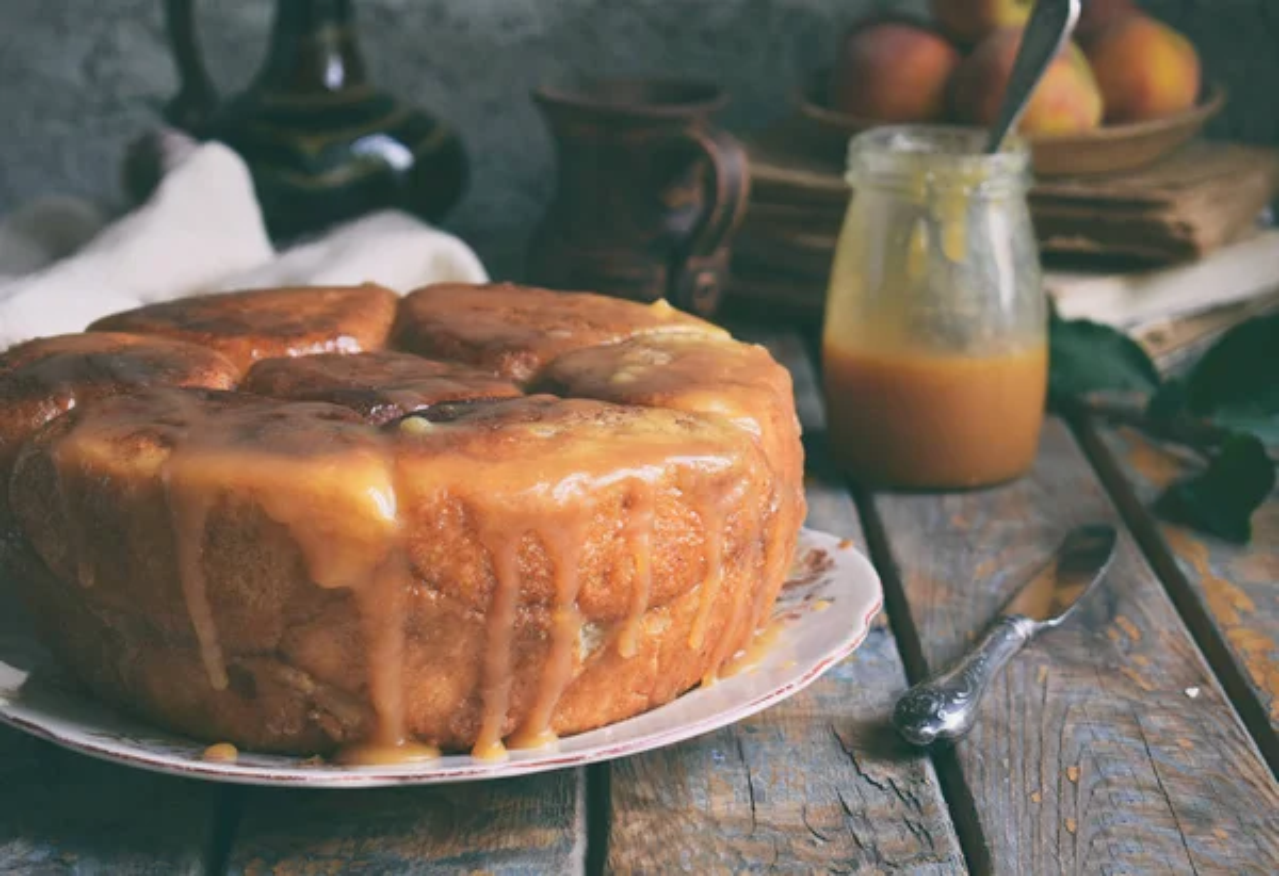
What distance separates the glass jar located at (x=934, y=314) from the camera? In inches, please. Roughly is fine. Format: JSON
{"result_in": 34}

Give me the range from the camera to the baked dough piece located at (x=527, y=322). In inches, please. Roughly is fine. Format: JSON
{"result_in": 30}

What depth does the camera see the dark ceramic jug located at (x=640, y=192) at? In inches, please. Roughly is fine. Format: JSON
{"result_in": 39}

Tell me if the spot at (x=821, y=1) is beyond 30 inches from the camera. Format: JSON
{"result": true}

